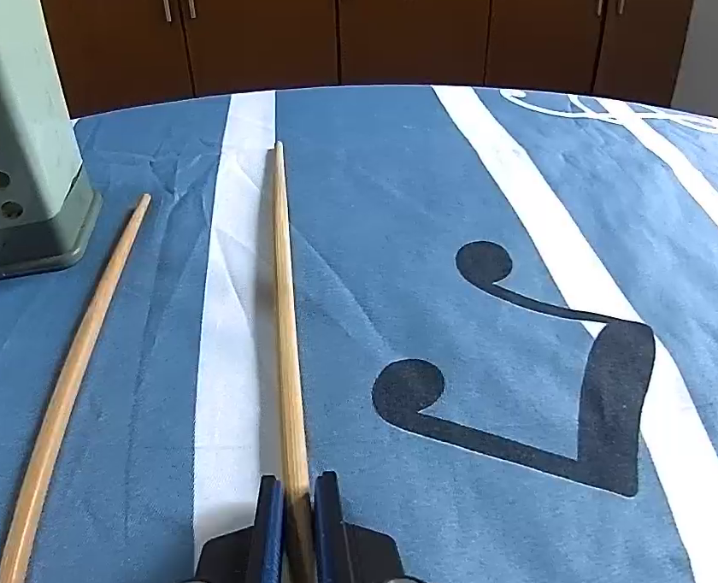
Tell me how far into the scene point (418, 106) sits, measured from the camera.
315 mm
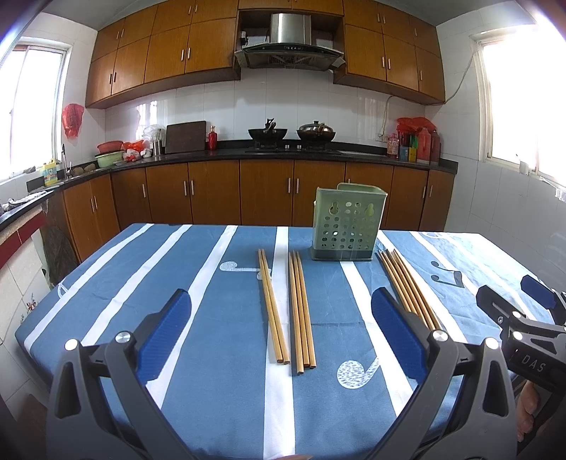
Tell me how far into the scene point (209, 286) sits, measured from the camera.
338 mm
